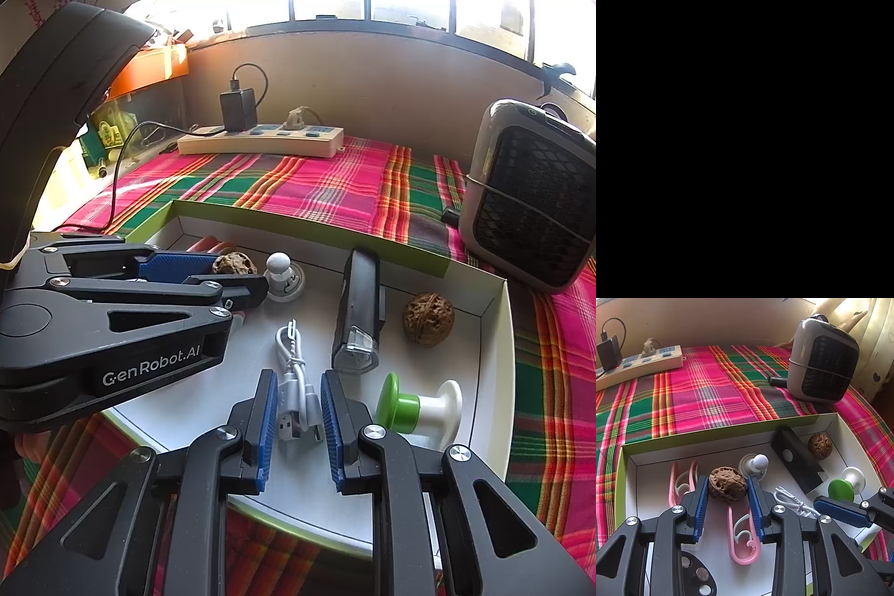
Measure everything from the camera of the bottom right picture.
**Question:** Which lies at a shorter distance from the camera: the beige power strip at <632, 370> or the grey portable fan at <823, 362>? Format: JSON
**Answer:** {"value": "grey portable fan"}

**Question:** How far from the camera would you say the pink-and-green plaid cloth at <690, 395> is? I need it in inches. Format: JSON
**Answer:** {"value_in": 8.2}

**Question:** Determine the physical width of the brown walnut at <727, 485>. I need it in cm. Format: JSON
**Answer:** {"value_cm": 2.7}

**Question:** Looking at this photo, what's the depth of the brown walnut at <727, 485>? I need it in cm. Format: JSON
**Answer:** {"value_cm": 10.4}

